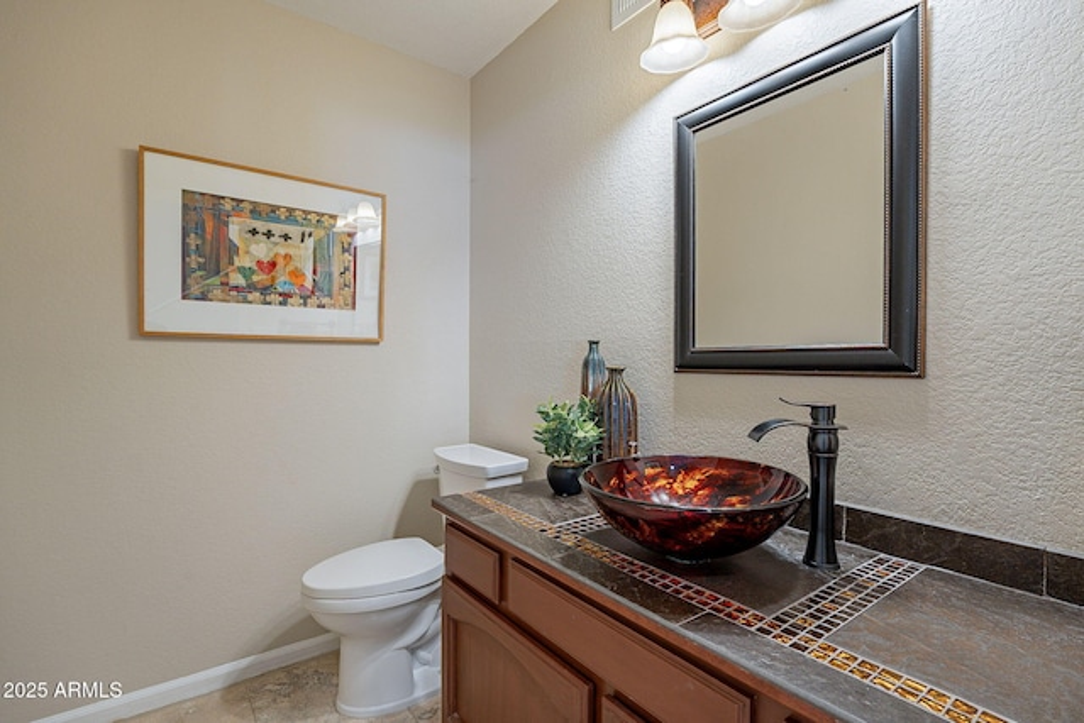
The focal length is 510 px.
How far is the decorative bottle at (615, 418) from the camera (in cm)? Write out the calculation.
Opposite edges: (615, 366), (619, 458)
Physical size ≈ 27.4 cm
Size in pixels = sqrt((619 - 615)^2 + (458 - 366)^2) = 92 px
Distance from the camera = focal length * physical size / size in pixels = 510 * 27.4 / 92 = 151.9 cm
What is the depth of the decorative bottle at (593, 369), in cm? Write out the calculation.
Opposite edges: (595, 340), (593, 398)
Physical size ≈ 18.9 cm
Size in pixels = sqrt((595 - 593)^2 + (398 - 340)^2) = 58 px
Distance from the camera = focal length * physical size / size in pixels = 510 * 18.9 / 58 = 166.2 cm
